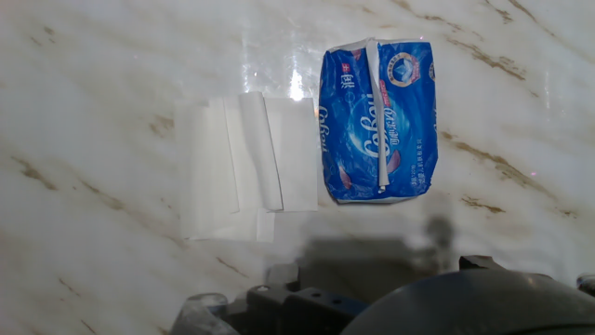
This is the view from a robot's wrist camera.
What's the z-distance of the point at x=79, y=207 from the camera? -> Estimated at 42.8 centimetres.
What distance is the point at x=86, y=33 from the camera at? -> Roughly 42.3 centimetres from the viewpoint.
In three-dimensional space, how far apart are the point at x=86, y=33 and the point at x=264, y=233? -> Straight line: 26.8 centimetres.
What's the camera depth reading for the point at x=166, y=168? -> 42.7 centimetres.
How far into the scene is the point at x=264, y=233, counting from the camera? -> That's 42.8 centimetres.
